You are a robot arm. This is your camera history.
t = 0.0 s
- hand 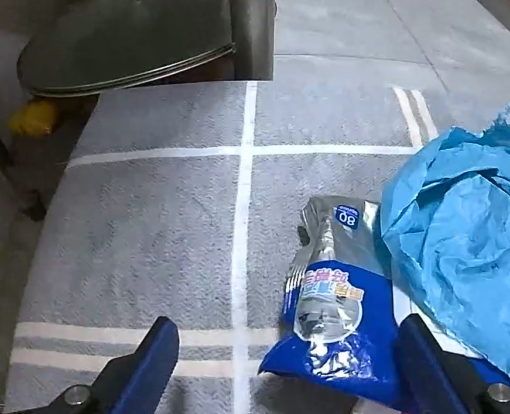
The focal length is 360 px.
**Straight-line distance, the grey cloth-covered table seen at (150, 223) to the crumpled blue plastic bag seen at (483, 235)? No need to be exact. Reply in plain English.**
Straight line: 17 centimetres.

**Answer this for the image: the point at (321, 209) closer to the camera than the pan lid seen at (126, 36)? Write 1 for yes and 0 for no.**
1

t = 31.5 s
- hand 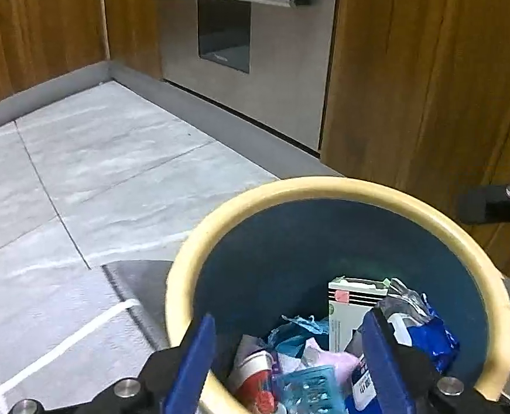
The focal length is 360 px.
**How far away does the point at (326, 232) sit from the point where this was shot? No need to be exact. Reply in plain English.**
Roughly 36 centimetres from the viewpoint.

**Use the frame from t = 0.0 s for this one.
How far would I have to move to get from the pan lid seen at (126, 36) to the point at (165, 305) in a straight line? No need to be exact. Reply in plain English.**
Straight line: 31 centimetres.

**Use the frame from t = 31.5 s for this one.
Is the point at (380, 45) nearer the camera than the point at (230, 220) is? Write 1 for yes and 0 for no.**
0

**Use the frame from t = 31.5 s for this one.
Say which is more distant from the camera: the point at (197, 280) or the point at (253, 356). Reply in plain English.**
That's the point at (253, 356).

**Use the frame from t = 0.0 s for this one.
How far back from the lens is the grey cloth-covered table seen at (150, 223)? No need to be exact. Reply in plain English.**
I'd say 20 centimetres.

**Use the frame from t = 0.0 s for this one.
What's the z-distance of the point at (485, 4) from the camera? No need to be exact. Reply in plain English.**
99 centimetres from the camera.

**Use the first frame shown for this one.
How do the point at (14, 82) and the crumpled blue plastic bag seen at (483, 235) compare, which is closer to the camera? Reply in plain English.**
The crumpled blue plastic bag seen at (483, 235).

